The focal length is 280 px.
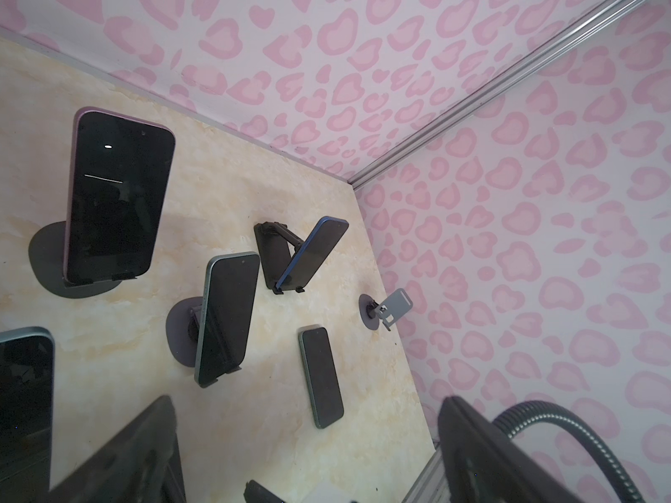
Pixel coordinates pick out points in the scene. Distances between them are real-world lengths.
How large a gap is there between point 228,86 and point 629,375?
907mm

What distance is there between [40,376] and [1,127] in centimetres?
27.9

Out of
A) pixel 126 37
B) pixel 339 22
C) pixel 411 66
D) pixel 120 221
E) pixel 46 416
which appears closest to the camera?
pixel 46 416

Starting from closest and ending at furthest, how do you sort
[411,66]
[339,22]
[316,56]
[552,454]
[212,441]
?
[212,441] < [339,22] < [316,56] < [411,66] < [552,454]

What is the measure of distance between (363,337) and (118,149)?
558 millimetres

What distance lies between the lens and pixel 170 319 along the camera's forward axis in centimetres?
32.7

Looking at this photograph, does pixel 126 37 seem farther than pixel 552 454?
No

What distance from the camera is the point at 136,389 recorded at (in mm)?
276

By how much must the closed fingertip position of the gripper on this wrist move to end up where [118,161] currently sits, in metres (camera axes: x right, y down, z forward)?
(-0.162, -0.118, 0.113)

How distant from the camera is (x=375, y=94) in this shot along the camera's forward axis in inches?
24.64

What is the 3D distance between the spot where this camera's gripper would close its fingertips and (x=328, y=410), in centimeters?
42.6

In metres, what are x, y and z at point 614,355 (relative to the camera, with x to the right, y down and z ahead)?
(0.541, 0.190, 0.611)

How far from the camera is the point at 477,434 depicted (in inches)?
3.16

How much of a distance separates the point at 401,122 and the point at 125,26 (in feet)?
1.961

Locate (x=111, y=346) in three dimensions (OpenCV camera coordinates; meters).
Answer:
(-0.235, 0.094, 0.272)

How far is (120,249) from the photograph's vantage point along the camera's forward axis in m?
0.243

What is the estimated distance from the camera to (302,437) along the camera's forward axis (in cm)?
42.0

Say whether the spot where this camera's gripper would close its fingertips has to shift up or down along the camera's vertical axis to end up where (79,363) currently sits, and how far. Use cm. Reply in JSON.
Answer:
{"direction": "down", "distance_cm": 5.1}

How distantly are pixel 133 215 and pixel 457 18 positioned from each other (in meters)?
0.616

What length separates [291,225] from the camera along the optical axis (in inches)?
22.94

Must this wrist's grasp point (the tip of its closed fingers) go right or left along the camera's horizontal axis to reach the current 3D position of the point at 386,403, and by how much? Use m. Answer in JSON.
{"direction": "right", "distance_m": 0.116}

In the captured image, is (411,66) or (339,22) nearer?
(339,22)

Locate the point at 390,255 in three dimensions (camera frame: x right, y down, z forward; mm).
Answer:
(161, 11, 875)

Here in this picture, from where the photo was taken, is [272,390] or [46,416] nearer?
[46,416]

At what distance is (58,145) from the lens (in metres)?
0.294

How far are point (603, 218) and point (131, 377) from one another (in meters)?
0.849

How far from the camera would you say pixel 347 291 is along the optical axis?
2.154 feet
